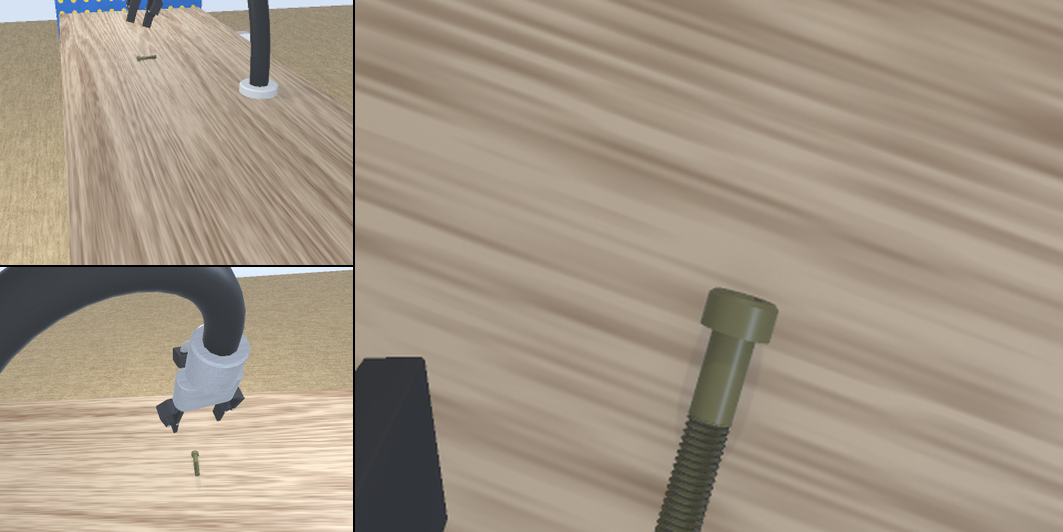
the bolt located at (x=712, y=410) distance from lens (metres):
0.202
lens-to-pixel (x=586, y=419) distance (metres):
0.216
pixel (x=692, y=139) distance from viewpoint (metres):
0.211
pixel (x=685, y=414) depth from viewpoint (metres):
0.215
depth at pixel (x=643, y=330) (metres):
0.214
